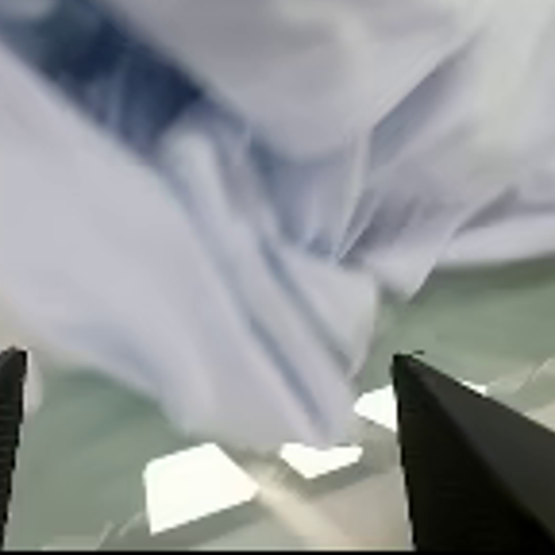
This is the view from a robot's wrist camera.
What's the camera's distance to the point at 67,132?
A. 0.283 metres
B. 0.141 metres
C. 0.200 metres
A
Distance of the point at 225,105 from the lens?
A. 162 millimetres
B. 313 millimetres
B
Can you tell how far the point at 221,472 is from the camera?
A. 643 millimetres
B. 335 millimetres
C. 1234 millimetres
B
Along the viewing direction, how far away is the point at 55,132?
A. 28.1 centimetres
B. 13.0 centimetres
A
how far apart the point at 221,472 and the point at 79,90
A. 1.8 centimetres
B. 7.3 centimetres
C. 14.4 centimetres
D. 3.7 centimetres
C
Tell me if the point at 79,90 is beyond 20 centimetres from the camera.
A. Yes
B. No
A
